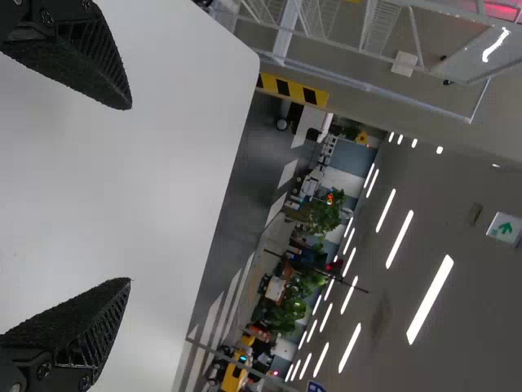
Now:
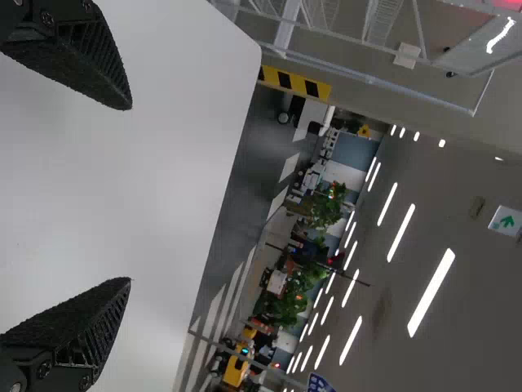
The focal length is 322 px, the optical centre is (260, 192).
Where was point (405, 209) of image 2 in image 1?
[404, 216]
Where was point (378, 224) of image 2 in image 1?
[377, 231]
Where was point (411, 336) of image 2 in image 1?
[410, 343]
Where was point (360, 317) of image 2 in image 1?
[359, 324]
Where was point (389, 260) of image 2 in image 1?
[388, 267]
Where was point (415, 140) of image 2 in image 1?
[413, 147]
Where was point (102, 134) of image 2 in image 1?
[100, 143]
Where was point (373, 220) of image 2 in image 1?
[371, 226]
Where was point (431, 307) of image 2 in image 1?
[430, 314]
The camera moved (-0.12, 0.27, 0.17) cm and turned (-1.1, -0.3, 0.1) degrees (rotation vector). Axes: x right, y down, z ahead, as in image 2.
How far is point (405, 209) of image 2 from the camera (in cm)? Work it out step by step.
Same point in image 1: (404, 216)
Lens distortion: small
With the camera's turn undone = (404, 216) rotated by (1.1, 0.3, -0.1) degrees = (406, 210)
Shift in x = 406 − 405 = 1 px, too small to triangulate
Estimated depth ≈ 669.5 cm
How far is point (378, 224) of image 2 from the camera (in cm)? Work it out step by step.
Same point in image 1: (377, 231)
Lens distortion: small
With the camera's turn undone = (377, 231) rotated by (1.1, 0.3, -0.1) degrees = (379, 225)
Shift in x = 379 − 378 = 1 px, too small to triangulate
Estimated depth ≈ 862.4 cm
